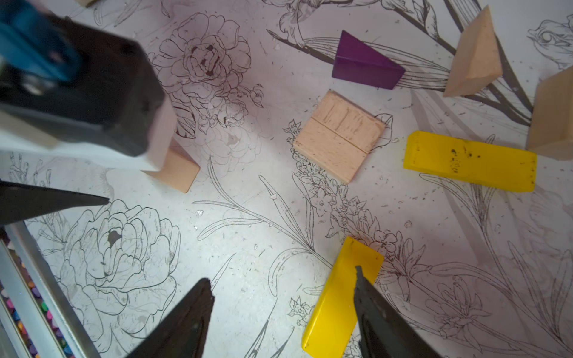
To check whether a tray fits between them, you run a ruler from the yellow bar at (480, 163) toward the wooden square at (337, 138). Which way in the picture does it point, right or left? Left
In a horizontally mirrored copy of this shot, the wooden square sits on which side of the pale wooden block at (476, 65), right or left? Right
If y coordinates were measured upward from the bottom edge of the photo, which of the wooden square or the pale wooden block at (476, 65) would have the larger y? The pale wooden block
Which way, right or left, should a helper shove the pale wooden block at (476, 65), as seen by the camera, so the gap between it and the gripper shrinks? Left
